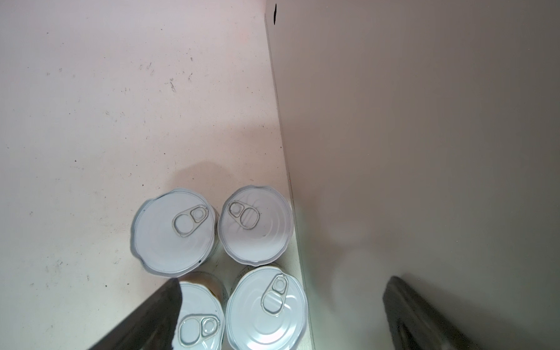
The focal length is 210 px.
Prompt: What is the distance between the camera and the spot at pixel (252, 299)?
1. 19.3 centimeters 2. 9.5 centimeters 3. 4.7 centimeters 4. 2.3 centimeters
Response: 1

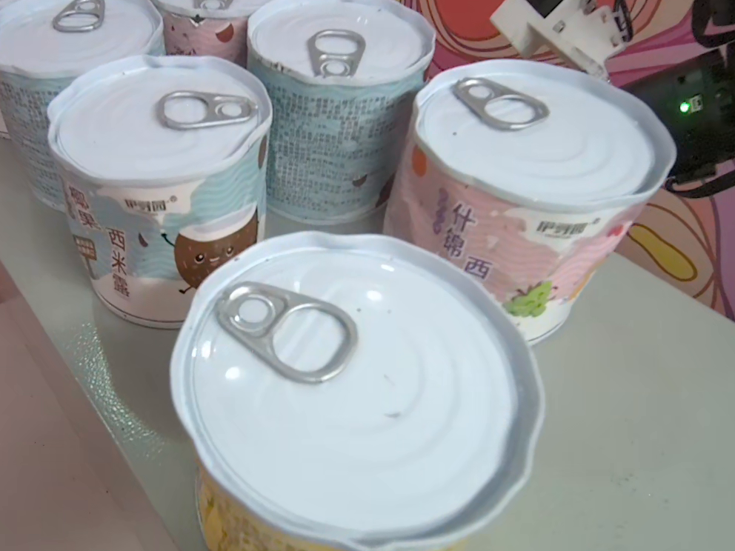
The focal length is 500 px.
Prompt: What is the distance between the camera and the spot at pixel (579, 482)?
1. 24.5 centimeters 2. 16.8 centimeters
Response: 2

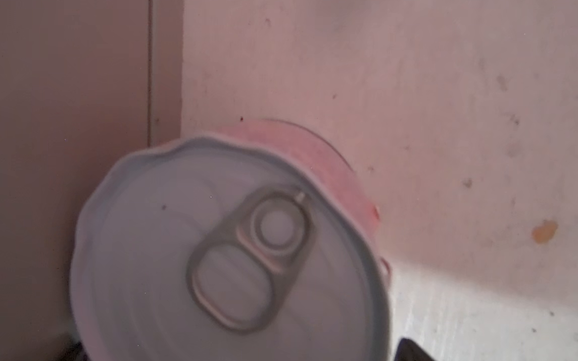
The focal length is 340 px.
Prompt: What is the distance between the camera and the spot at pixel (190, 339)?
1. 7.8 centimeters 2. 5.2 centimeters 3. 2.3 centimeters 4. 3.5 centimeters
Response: 1

